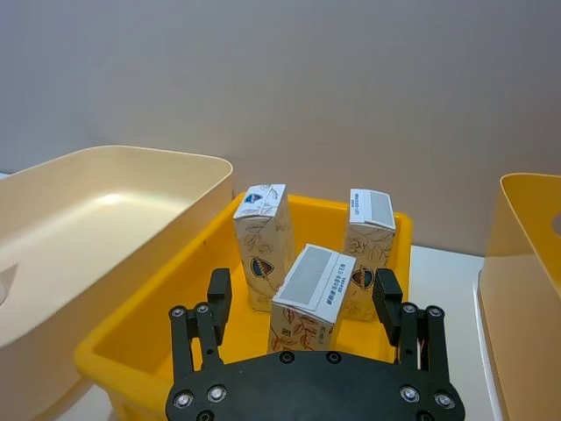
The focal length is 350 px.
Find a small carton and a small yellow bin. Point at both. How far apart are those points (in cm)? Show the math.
Small carton: pixel (308, 300), depth ~ 18.3 cm
Small yellow bin: pixel (125, 355), depth ~ 22.3 cm
Offset in the image plane ~ 12.5 cm
Depth offset = 22.3 - 18.3 = 4.0 cm
Distance = sqrt(offset in the image plane**2 + depth offset**2) = sqrt(12.5**2 + 4.0**2) = 13.1 cm
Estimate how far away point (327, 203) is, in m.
0.357
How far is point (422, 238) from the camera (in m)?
0.413
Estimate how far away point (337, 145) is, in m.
0.396
